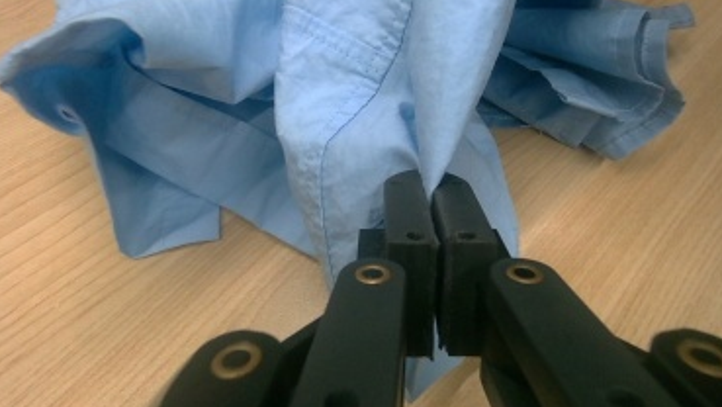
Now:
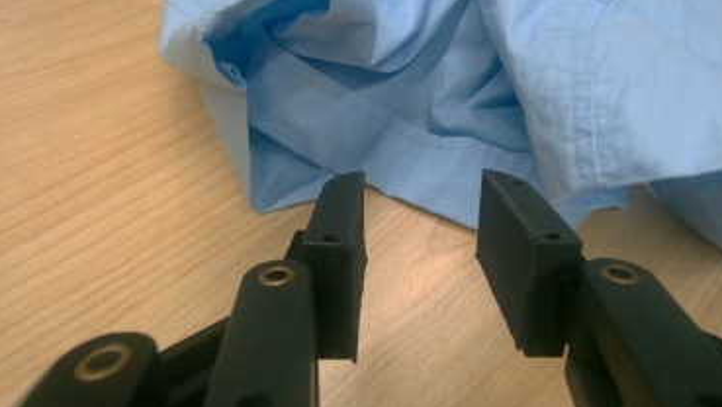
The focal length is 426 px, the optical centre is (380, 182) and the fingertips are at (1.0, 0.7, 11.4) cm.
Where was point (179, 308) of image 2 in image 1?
[69, 356]
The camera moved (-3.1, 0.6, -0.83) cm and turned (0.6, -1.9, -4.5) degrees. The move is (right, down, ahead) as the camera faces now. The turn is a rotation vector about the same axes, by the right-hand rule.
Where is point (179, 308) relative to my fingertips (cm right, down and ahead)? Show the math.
Match in image 1: (69, 356)
Lens distortion: small
Without the rotation = (69, 356) rotated by (-0.6, 1.9, 4.5) degrees = (76, 333)
Parallax in x = 76 - 179 = -103 px
Pixels from centre = 76 - 380 = -304 px
Depth = (focal length · move right - pixels from centre · move ahead) / parallax = (426 · (-3.1) - (-304) · (-0.83)) / (-103) = (-1320.6 - 252.32) / (-103) = -1572.92 / (-103) = 15.3 cm
Right of the camera = (x - centre x) · depth / focal length = (179 - 380) · 15.3 / 426 = -7.2 cm
Down from the camera = (y - centre y) · depth / focal length = (308 - 182) · 15.3 / 426 = 4.5 cm
Offset = (right, down, depth) - fingertips = (-7.2, 4.5, 15.3) - (1.0, 0.7, 11.4) = (-8.2, 3.8, 3.9) cm
Is that point where the fingertips would close? no
